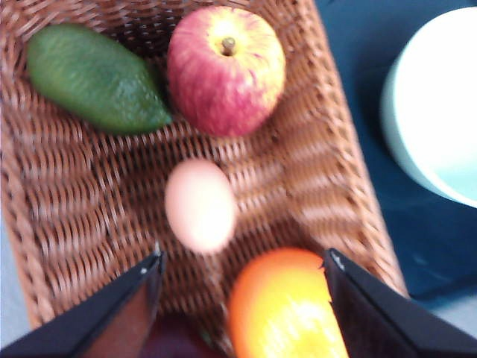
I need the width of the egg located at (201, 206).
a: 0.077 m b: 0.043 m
b
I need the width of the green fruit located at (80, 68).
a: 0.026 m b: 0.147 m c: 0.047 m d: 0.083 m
c
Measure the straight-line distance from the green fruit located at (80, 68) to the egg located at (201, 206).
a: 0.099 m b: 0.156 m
a
